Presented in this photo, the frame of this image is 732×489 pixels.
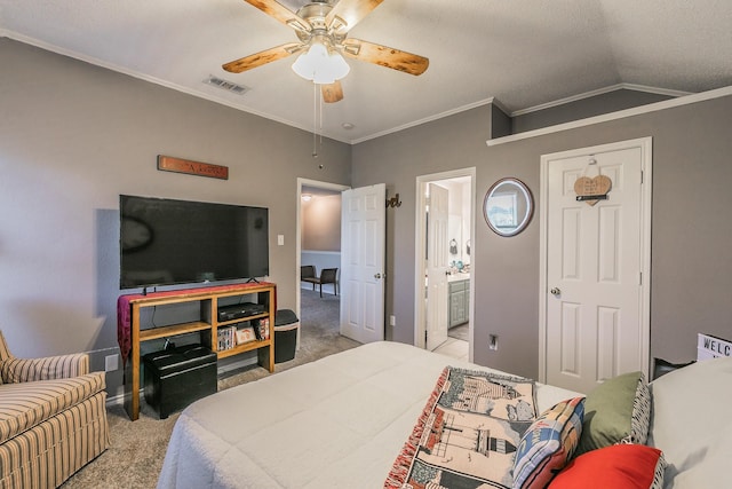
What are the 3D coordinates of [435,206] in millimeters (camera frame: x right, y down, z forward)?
(885, -483, 3982)

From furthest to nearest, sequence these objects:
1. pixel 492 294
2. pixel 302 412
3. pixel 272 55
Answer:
pixel 492 294 > pixel 272 55 > pixel 302 412

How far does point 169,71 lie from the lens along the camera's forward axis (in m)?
2.66

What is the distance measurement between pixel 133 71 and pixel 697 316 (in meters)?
4.78

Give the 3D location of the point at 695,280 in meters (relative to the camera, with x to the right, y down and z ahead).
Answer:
(2.33, 0.25, 2.20)

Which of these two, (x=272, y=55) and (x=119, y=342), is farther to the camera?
(x=119, y=342)

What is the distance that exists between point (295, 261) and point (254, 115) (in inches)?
68.0

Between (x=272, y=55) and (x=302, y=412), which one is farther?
(x=272, y=55)

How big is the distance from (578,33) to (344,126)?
8.18 ft

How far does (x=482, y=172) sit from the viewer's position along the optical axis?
325 centimetres

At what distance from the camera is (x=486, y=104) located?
319cm

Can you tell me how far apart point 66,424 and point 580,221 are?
12.5 feet

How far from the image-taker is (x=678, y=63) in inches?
87.1

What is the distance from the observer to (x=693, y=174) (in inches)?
86.8

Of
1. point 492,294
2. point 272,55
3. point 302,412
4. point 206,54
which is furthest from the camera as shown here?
point 492,294

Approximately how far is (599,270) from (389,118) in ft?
8.57

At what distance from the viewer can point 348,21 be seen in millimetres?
1625

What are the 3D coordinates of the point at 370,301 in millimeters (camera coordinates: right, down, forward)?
(54, 767, 4176)

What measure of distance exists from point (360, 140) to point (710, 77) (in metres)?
3.35

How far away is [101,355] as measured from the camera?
2.54m

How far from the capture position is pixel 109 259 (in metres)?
2.57

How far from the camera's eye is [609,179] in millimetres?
2518
